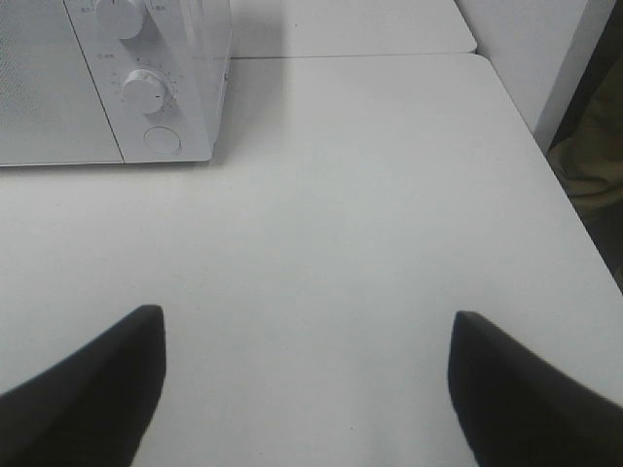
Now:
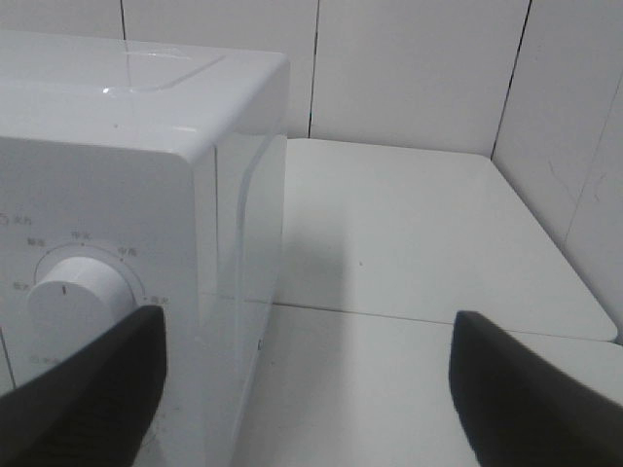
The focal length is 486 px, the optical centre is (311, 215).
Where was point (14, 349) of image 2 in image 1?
[87, 52]
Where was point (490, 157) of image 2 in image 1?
out of view
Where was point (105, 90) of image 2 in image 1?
out of view
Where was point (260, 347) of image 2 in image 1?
[227, 82]
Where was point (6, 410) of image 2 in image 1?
on the gripper
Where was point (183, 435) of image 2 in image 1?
[188, 94]
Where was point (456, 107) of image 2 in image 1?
out of view
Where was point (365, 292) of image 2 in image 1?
[299, 43]
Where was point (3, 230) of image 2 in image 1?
out of view
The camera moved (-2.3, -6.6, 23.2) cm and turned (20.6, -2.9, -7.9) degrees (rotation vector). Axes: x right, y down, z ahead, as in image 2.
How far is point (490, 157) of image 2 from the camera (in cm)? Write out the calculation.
Same point in image 1: out of view, so can't triangulate
Depth by eye ≈ 95.4 cm
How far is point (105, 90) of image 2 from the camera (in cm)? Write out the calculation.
Same point in image 1: out of view, so can't triangulate
Depth by eye ≈ 25.0 cm
